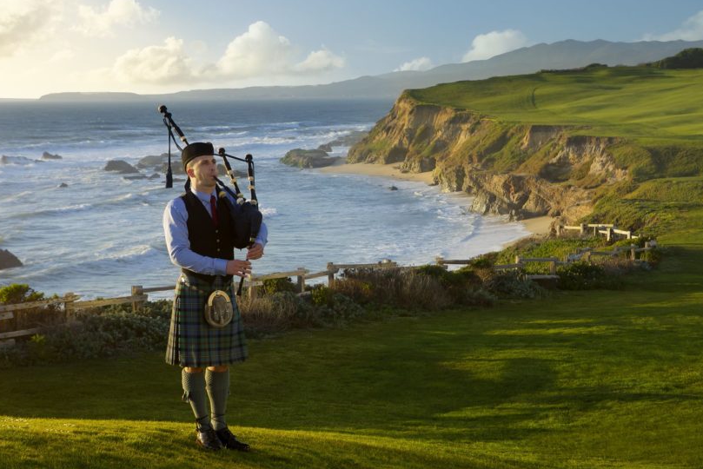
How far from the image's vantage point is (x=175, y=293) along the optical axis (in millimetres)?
7569

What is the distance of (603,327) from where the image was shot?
1662 cm

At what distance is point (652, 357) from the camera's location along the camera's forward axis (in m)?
14.4

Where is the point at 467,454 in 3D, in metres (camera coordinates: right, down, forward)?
(1.28, 2.44, 9.21)

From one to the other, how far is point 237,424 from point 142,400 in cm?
195

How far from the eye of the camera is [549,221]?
48083 mm

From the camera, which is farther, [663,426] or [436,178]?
[436,178]

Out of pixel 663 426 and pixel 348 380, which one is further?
pixel 348 380

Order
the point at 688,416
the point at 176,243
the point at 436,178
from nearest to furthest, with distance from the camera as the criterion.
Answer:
the point at 176,243
the point at 688,416
the point at 436,178

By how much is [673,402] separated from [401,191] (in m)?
54.8

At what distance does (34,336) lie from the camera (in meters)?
14.3

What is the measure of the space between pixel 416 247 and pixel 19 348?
29.0 meters

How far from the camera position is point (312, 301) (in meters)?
18.6

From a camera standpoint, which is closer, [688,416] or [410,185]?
[688,416]

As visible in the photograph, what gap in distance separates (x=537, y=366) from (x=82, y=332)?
7953 mm

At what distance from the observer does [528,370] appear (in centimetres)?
1405

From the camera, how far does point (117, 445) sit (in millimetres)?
7314

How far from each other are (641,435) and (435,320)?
8.44m

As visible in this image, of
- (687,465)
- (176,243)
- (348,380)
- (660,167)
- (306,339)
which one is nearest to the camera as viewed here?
(176,243)

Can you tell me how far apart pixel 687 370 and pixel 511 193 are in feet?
136

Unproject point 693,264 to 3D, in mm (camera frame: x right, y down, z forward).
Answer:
(10388, 912, 25307)

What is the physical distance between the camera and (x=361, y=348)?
16017 millimetres

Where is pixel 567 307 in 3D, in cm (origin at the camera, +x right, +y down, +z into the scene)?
(526, 177, 2033)
